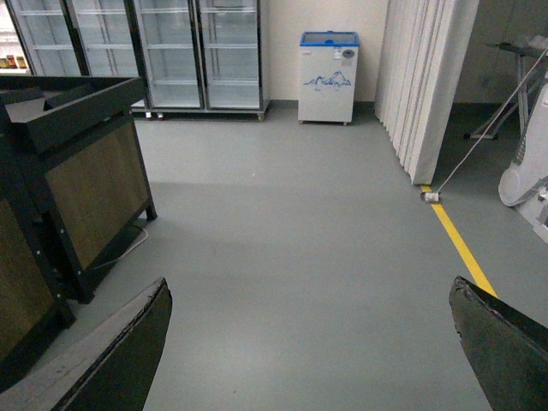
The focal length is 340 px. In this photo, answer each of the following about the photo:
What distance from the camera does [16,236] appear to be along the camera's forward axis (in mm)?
930

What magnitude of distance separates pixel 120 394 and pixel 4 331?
1125mm

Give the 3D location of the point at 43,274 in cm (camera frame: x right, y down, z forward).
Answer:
(-70.5, 19.7, 103.0)

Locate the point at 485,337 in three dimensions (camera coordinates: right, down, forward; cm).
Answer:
(5.1, 3.1, 8.2)

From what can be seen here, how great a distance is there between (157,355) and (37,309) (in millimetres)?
1177

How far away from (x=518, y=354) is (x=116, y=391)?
0.290ft

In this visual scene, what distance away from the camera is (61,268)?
44.00 inches

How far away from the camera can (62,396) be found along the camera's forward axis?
6.1cm

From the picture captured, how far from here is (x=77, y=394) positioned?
6.5 cm

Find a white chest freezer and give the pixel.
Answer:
(327, 77)

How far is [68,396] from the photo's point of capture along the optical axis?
0.206ft

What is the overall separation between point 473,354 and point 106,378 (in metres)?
0.089

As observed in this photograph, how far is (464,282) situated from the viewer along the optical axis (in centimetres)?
9.3

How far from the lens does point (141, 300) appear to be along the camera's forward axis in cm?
8.7

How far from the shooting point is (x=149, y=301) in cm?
8.8
